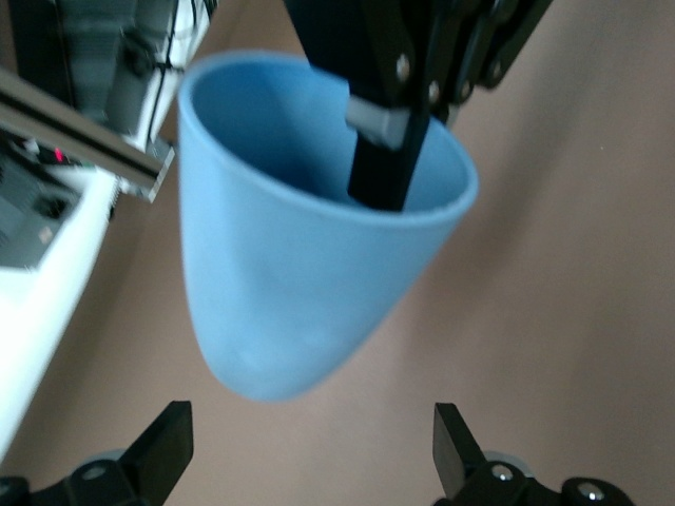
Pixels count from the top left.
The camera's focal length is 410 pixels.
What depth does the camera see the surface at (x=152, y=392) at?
0.475 m

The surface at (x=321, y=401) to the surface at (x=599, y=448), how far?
0.270 m

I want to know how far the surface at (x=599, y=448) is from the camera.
0.378 m

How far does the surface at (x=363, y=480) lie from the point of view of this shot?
0.416 m

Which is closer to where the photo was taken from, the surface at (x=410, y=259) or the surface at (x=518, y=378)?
the surface at (x=410, y=259)

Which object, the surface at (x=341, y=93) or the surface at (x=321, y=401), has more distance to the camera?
the surface at (x=321, y=401)

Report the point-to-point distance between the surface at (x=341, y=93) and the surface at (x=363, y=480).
0.377 m

